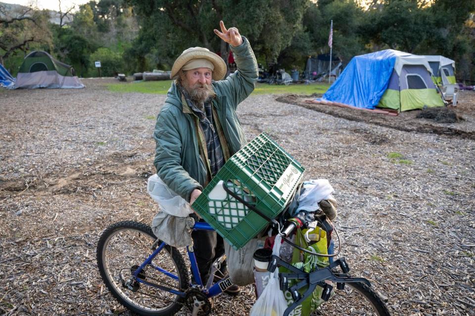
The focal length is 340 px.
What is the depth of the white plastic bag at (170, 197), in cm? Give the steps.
Edge pixels: (147, 180), (187, 216)
Physical size ≈ 36.5 cm
Apparent size = sqrt((187 - 147)^2 + (216 - 180)^2) = 54 px
Depth = focal length * physical size / apparent size = 340 * 36.5 / 54 = 229.8 cm
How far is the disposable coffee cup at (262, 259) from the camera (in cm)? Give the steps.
Edge pixels: (262, 248), (262, 271)
Physical size ≈ 13.3 cm
Apparent size = 271 - 248 = 23 px
Depth = focal length * physical size / apparent size = 340 * 13.3 / 23 = 196.6 cm
